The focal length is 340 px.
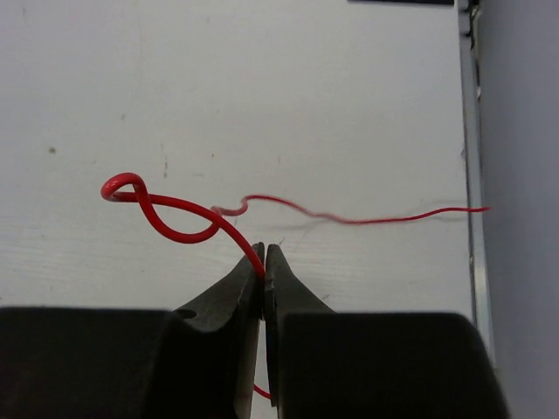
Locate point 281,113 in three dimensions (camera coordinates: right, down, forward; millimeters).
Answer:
(2, -96, 326)

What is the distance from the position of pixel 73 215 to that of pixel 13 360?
32.4cm

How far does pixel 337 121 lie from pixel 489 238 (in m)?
0.183

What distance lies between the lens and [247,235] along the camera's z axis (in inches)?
11.97

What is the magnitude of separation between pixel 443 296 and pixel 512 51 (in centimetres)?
23.6

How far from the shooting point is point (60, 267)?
30.1 cm

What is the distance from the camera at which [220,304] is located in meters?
0.082

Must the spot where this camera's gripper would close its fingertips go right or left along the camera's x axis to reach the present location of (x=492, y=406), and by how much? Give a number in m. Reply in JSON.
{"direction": "right", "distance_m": 0.025}

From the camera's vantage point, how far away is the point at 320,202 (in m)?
0.309

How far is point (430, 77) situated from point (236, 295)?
329 millimetres

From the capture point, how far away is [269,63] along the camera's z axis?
0.337 metres

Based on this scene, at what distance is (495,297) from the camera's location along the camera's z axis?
1.010 feet

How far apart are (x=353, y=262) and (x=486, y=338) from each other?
5.25 inches

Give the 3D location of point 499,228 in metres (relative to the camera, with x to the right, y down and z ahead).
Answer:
(0.204, 0.013, 0.315)

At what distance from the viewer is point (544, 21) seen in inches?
10.97

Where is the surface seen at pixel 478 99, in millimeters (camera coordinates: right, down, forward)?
(198, -115, 338)

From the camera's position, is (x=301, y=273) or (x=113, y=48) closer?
(x=301, y=273)

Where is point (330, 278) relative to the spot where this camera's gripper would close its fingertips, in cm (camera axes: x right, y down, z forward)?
(5.0, 3.9, 14.6)

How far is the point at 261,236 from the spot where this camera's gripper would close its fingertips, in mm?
155

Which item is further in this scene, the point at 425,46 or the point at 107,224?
the point at 425,46

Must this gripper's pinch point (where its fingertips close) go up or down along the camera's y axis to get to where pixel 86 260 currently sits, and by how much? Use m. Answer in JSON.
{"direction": "down", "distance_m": 0.024}

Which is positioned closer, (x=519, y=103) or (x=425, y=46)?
(x=519, y=103)

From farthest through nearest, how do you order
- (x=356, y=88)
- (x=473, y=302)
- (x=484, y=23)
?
(x=484, y=23), (x=356, y=88), (x=473, y=302)

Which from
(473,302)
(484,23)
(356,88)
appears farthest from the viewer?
(484,23)

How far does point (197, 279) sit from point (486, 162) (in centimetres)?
29.7

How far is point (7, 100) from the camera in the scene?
334mm

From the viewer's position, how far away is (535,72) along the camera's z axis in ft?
0.934
